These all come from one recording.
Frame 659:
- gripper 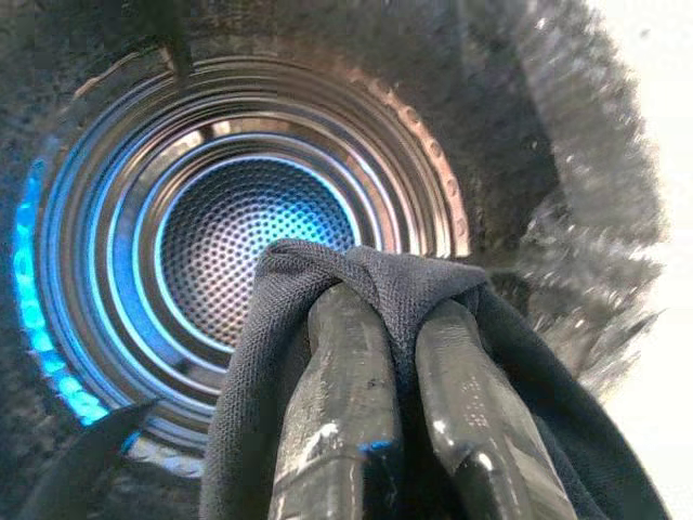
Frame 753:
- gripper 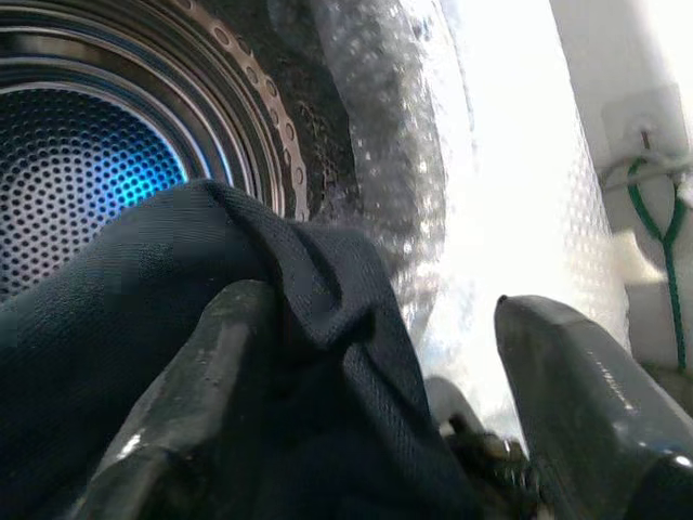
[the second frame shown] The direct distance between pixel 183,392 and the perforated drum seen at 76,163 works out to 693 millimetres.
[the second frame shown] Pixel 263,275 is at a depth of 104 millimetres.
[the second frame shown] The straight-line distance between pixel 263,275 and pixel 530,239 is 180 millimetres.
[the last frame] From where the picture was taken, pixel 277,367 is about 96 millimetres away.
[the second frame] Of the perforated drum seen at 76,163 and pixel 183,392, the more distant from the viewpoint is the perforated drum seen at 76,163.
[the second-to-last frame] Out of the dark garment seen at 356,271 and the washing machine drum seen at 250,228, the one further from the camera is the washing machine drum.
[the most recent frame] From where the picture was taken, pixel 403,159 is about 226 millimetres away.
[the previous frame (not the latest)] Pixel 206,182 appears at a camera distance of 706 millimetres.
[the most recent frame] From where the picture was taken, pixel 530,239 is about 238 millimetres away.
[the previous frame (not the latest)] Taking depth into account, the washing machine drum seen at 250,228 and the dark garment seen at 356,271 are 628 millimetres apart.
